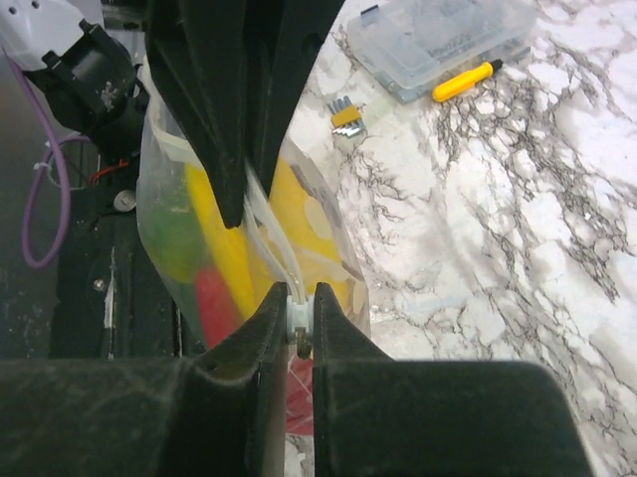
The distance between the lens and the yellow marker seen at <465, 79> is 47 cm.
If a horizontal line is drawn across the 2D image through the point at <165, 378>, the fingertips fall above it.
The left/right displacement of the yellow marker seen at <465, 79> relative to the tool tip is 18 cm to the right.
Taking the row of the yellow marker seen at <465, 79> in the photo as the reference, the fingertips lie below it.
